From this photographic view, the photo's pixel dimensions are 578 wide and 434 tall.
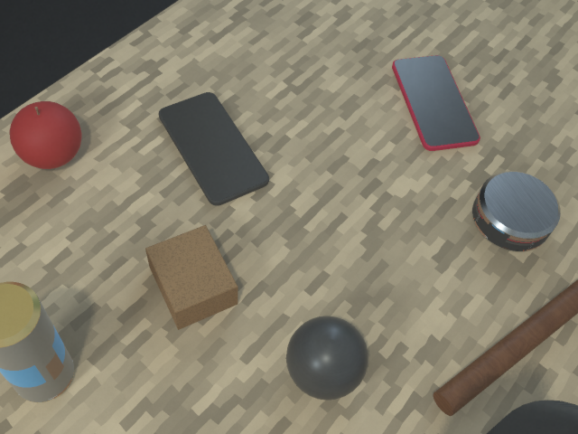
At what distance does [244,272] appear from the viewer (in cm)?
68.3

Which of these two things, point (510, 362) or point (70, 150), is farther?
point (70, 150)

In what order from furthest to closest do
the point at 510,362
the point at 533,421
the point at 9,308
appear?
1. the point at 510,362
2. the point at 9,308
3. the point at 533,421

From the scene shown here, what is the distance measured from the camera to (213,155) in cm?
75.0

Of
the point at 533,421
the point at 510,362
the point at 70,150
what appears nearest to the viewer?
the point at 533,421

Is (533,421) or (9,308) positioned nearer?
(533,421)

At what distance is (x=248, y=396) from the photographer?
615 mm

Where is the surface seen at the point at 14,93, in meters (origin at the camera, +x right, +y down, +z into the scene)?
(-0.753, -0.339, 1.872)

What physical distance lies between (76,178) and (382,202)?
33.1cm

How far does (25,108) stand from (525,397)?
0.57 meters

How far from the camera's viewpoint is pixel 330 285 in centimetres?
68.1

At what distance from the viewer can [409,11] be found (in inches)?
35.95

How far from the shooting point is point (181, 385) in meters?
0.62

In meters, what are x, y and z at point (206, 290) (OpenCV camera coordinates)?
(-0.076, 0.068, 0.626)

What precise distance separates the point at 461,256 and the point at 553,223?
97 millimetres

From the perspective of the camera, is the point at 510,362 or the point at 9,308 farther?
the point at 510,362

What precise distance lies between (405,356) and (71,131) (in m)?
0.41

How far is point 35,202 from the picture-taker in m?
0.71

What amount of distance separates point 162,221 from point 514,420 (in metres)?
0.44

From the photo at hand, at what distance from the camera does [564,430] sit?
1.102ft

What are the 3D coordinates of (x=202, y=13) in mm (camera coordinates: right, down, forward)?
(-112, -265, 885)

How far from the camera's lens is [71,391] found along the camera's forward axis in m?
0.61

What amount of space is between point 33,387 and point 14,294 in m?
0.10
